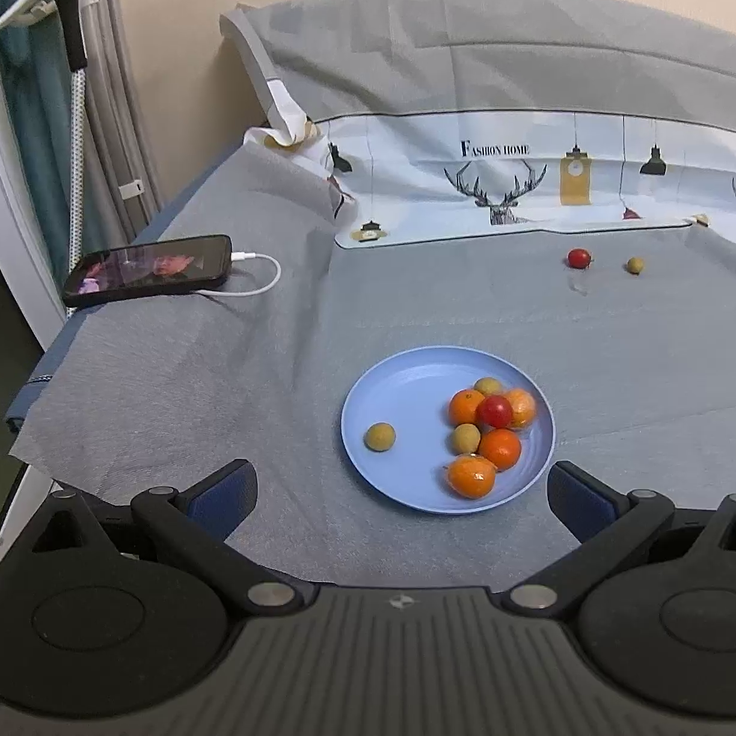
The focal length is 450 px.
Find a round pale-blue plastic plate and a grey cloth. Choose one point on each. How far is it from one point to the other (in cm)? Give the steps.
Round pale-blue plastic plate: at (394, 388), depth ≈ 45.3 cm
Grey cloth: at (478, 315), depth ≈ 55.9 cm
Gap in the image plane ≈ 13.3 cm
Depth gap = 55.9 − 45.3 = 10.6 cm
Distance = √(gap in the image plane² + depth gap²) = √(13.3² + 10.6²) = 17.0 cm
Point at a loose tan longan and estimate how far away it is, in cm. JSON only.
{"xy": [635, 266], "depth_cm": 61.2}
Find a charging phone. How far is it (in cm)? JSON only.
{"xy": [151, 270], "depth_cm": 33.9}
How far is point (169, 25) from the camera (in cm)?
68.4
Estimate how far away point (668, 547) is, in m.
0.079
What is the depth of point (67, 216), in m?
0.699
